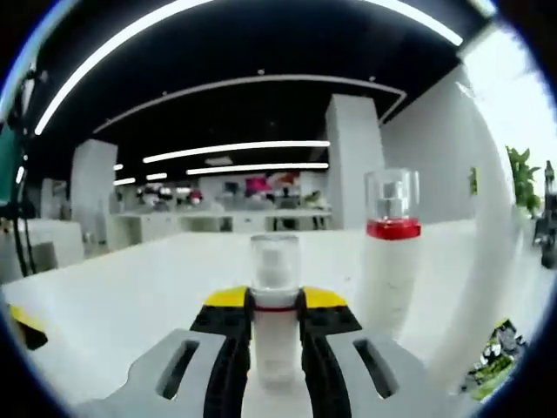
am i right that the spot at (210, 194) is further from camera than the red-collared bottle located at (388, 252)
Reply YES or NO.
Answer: YES
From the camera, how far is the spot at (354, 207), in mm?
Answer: about 2421 millimetres
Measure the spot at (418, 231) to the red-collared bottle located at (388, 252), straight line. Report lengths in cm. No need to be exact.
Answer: about 3 centimetres
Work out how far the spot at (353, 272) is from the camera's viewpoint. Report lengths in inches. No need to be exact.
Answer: about 14 inches
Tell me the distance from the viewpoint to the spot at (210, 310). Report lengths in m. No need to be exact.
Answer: about 0.08 metres
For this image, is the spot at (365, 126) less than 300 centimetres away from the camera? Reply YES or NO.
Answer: YES
